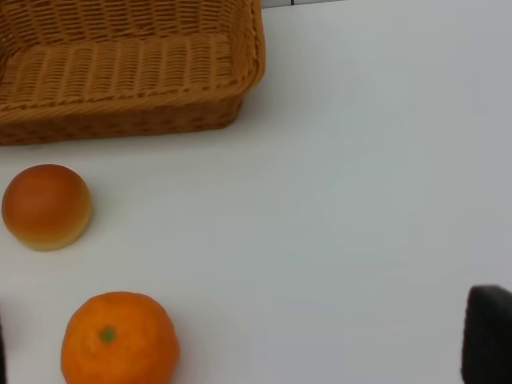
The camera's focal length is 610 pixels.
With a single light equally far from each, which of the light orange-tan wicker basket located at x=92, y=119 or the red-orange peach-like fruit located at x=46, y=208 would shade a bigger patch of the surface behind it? The light orange-tan wicker basket
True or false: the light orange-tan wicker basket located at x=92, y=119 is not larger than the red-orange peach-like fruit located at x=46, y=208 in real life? False
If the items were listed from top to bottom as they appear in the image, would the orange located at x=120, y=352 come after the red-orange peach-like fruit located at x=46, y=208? Yes
